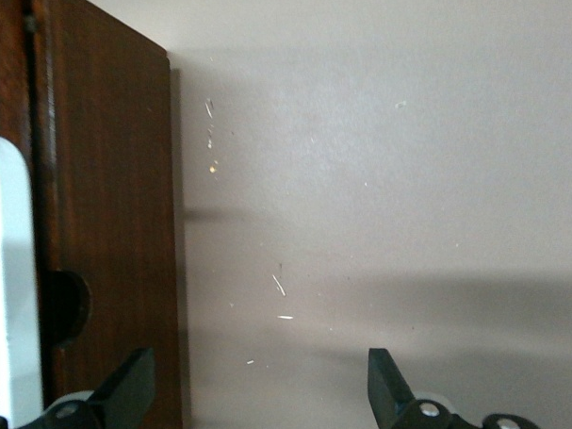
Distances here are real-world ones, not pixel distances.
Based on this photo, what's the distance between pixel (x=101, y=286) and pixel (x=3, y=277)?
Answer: 7.6 cm
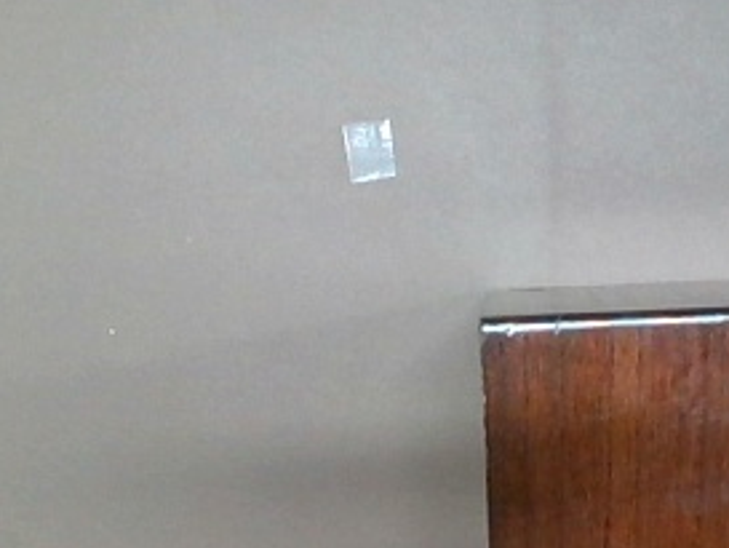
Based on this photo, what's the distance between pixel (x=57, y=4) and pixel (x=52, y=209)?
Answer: 10.4 cm
